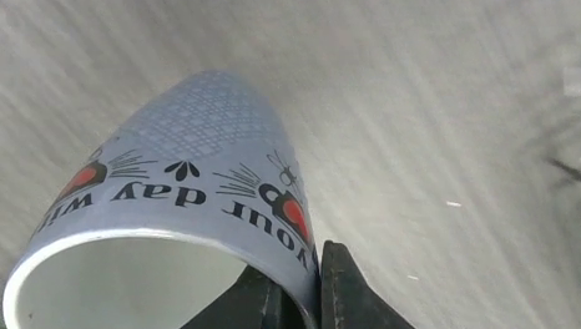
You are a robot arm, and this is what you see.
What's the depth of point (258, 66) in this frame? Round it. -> 0.23 m
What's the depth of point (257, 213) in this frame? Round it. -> 0.11 m
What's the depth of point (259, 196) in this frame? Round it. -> 0.12 m
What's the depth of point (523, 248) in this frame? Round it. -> 0.28 m
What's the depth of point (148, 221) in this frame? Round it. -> 0.10 m
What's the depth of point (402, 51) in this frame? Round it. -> 0.24 m
